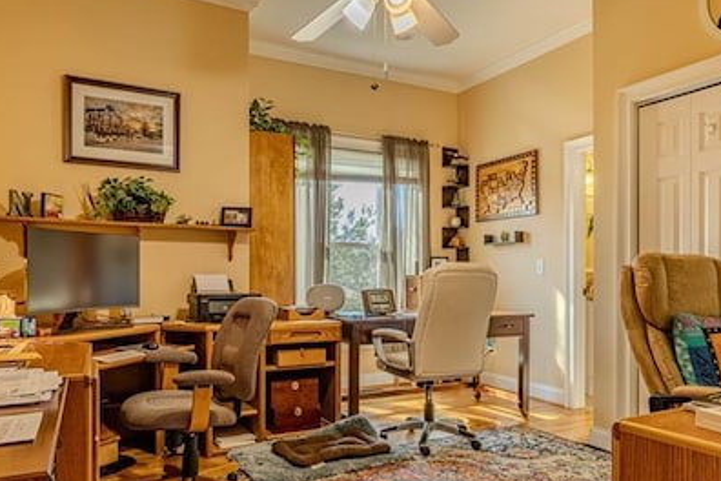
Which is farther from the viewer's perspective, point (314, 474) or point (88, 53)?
point (88, 53)

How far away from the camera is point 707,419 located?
3.13 feet

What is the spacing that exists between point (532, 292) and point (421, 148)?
1682 mm

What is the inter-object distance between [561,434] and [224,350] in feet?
7.38

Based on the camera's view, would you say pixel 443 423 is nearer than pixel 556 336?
Yes

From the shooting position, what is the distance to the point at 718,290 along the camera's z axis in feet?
7.36

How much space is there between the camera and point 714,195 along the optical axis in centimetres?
271

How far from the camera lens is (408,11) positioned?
2.78 meters

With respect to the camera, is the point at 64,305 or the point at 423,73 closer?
the point at 64,305

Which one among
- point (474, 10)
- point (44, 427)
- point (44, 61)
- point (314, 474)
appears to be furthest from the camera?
point (474, 10)

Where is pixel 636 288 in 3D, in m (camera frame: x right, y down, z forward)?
(1.04, 0.19, 2.05)

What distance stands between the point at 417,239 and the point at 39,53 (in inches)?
126

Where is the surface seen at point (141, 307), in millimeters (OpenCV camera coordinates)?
(-1364, 422, 3442)

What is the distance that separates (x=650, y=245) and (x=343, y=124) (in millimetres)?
2802

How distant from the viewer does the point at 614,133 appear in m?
3.17

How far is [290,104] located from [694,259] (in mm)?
3375

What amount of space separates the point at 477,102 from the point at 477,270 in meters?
2.61

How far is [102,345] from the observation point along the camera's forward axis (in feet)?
9.77

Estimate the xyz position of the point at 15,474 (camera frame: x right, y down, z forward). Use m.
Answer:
(-0.44, 0.30, 0.69)

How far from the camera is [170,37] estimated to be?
144 inches

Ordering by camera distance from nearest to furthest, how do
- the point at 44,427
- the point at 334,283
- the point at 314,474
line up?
the point at 44,427 < the point at 314,474 < the point at 334,283

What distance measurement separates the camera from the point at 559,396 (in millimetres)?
4286

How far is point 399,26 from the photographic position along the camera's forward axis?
2.85 meters
